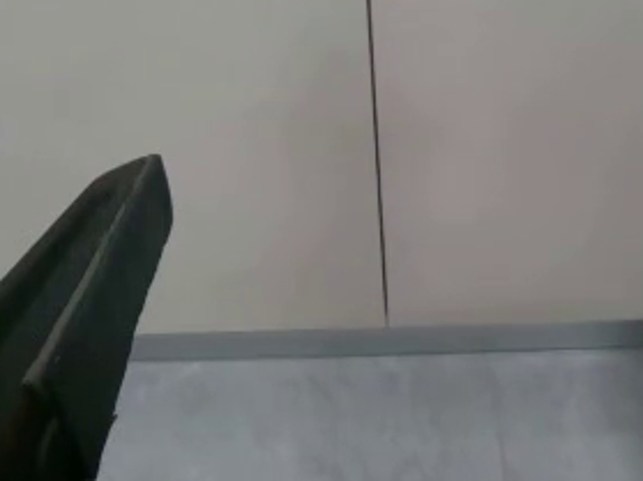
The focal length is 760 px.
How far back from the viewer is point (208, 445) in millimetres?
862

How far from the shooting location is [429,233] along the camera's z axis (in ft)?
2.31

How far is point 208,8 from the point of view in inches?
21.88

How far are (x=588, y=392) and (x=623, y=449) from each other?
7.5cm

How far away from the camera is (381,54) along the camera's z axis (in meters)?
0.57

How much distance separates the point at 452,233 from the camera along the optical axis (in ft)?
2.30

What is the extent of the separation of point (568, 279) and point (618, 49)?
0.26 meters

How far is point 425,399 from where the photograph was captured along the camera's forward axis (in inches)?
34.10

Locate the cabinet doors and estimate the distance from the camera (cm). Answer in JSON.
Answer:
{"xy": [356, 19], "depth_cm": 55.5}

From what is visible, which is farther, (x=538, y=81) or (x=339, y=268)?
(x=339, y=268)

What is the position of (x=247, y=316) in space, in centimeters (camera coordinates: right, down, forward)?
(-7.3, 7.6, 79.2)

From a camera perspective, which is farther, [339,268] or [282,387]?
[282,387]

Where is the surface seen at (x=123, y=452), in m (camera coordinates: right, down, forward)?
(-0.214, 0.231, 0.866)

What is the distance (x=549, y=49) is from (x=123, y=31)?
319 millimetres

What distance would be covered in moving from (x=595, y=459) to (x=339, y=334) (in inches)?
12.14

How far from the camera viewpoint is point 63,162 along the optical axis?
0.66 m

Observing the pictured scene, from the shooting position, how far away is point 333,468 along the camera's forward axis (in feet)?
2.71

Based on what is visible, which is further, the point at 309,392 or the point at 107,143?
the point at 309,392
